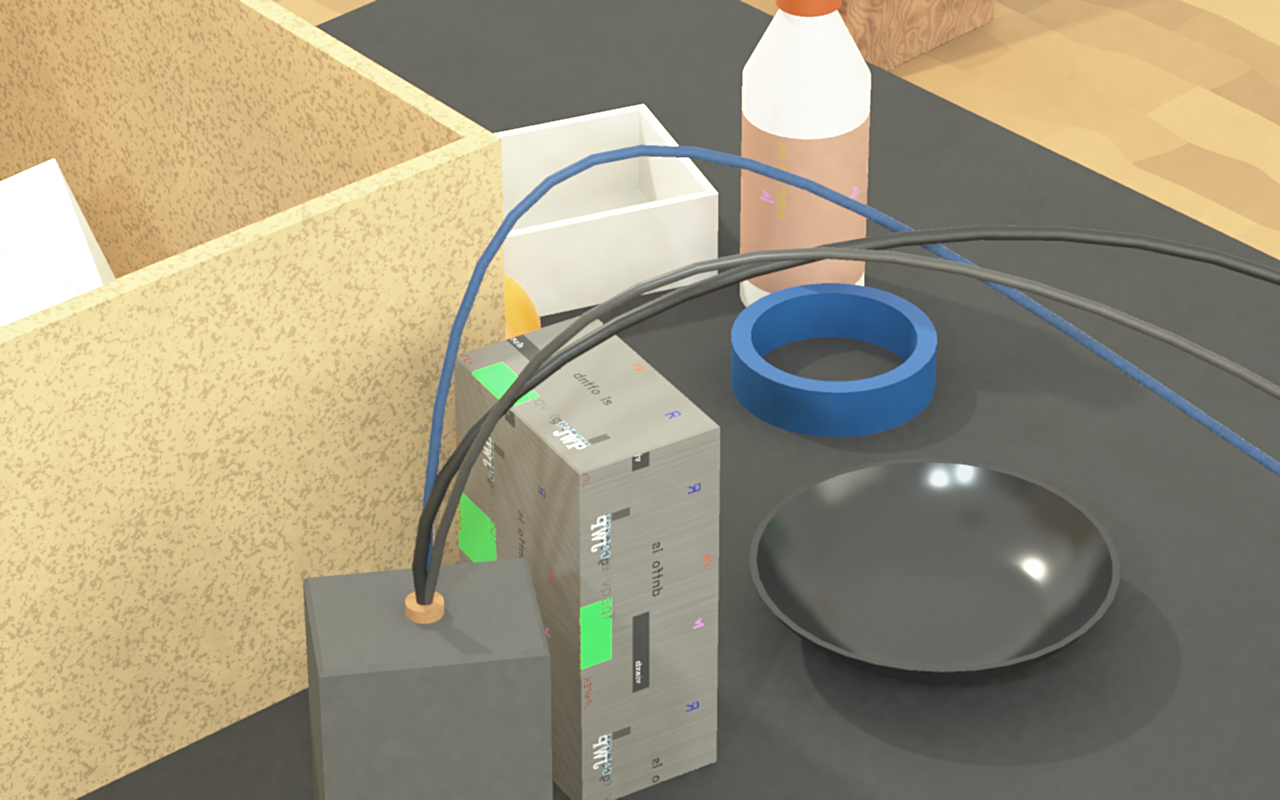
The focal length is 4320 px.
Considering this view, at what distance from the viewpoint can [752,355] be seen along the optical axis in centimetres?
194.9

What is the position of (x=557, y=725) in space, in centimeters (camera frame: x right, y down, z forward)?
(-3.3, 12.9, 170.7)

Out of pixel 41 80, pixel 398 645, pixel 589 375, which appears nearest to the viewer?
pixel 398 645

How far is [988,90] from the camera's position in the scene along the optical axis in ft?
11.421

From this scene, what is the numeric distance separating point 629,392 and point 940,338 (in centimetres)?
36.8

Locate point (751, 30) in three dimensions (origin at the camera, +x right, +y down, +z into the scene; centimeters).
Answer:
(5.8, -19.4, 226.1)

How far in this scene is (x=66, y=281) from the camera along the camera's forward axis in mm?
1777

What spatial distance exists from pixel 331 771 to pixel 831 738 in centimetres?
27.8

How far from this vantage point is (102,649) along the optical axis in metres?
1.692

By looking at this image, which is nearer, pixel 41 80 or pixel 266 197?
pixel 266 197

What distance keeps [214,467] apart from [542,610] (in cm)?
14.0

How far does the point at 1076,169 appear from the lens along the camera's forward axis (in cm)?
213.8

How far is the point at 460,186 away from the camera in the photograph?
67.49 inches

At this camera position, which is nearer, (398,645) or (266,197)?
(398,645)

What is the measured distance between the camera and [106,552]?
167.1 centimetres

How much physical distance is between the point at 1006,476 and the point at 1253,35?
1771 millimetres

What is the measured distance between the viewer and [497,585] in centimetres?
156.5

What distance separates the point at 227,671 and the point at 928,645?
0.292 metres

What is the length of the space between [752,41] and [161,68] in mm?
451

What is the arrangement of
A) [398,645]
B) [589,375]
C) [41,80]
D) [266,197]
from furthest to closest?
[41,80], [266,197], [589,375], [398,645]

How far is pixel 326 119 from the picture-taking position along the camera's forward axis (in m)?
1.797

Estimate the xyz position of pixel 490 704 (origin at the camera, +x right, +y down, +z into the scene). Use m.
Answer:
(-0.053, 0.109, 1.541)
